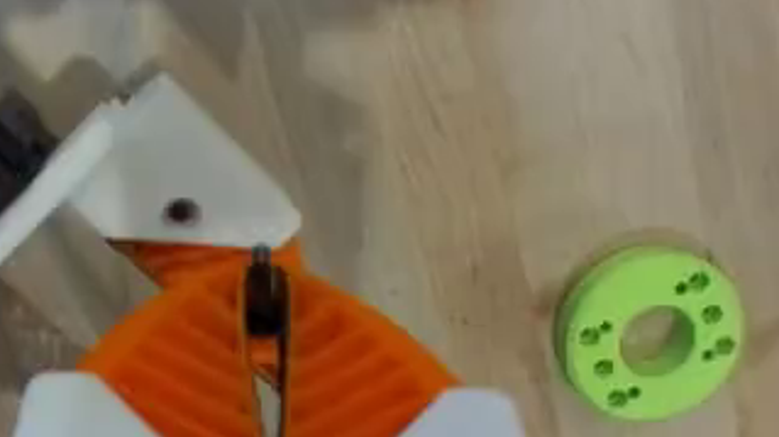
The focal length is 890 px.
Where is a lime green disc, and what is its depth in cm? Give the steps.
Location: (660, 286)
Edge pixels: (585, 397), (716, 266)
Apparent span = sqrt((716 - 585)**2 + (397 - 266)**2) = 185 px
True span ~ 8.7 cm
Depth = focal length * true span / apparent span = 890 * 8.7 / 185 = 41.9 cm
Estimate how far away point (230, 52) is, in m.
0.394
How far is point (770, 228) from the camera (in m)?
0.441
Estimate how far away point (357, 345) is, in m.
0.172
